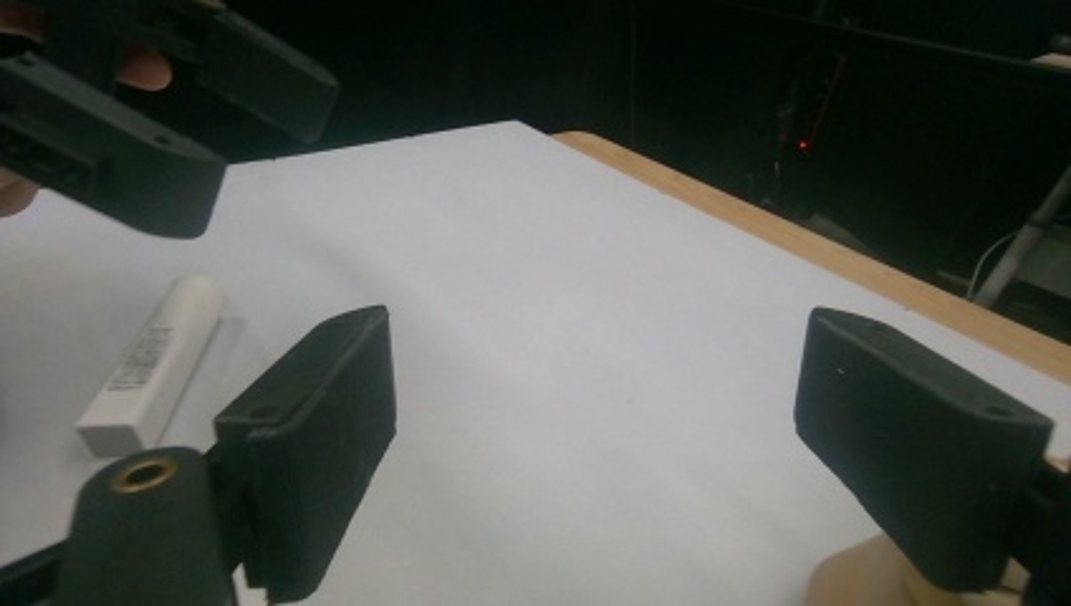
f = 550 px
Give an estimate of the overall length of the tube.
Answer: Around 88 millimeters, longest side.
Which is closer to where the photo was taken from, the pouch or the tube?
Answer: The pouch sits closer.
